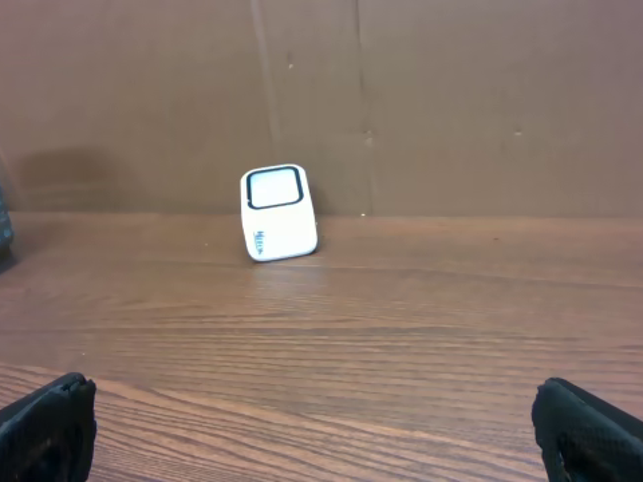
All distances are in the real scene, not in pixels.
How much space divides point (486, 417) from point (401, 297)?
162 millimetres

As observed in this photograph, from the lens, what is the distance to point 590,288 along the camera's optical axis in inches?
16.48

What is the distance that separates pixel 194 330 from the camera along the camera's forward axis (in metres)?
0.439

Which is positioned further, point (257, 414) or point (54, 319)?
point (54, 319)

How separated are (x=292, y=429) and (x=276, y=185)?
13.24 inches

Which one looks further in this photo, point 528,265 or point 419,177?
point 419,177

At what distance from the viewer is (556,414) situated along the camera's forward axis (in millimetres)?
86

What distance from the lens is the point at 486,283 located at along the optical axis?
44.8 cm

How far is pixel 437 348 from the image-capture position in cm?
37.0

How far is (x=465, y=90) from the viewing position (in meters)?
0.532

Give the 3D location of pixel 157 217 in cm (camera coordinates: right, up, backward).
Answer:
(-28.6, 4.1, -76.1)

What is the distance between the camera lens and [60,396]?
0.272ft

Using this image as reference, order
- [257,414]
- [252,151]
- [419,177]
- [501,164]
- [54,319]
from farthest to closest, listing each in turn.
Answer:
[252,151] > [419,177] > [501,164] > [54,319] > [257,414]

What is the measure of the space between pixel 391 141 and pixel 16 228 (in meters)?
0.697

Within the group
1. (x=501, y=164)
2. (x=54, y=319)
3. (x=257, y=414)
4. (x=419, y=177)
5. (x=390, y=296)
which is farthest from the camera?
(x=419, y=177)

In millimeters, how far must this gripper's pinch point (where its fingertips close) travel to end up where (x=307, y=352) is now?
300

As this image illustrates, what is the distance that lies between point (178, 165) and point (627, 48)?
63.8 centimetres

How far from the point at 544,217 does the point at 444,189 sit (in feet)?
0.443

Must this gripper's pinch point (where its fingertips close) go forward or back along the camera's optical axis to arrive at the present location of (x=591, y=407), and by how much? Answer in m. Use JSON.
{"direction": "back", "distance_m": 0.019}

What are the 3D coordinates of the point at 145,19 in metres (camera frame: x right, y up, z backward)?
(-0.259, 0.326, -0.636)

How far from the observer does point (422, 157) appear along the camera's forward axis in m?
0.588

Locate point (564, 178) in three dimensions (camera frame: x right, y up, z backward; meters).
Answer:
(0.306, 0.078, -0.539)

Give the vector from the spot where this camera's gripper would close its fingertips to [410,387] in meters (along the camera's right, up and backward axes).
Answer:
(0.068, -0.079, -0.240)

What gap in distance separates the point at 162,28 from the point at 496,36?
46.1cm

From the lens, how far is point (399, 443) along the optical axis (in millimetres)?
291

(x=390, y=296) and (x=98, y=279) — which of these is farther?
(x=98, y=279)

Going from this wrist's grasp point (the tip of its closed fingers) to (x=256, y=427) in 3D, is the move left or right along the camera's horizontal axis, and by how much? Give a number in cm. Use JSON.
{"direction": "left", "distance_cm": 4.9}
